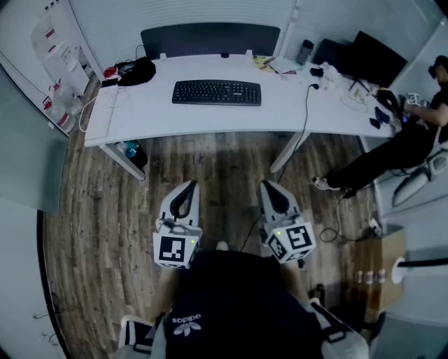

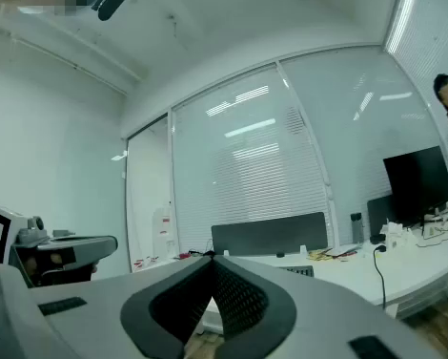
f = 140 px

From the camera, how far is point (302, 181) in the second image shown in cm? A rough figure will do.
91cm
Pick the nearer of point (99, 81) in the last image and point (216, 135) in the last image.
point (216, 135) in the last image
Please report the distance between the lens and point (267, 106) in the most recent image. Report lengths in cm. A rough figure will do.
113cm
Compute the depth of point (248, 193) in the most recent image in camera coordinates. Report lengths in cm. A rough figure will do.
105cm
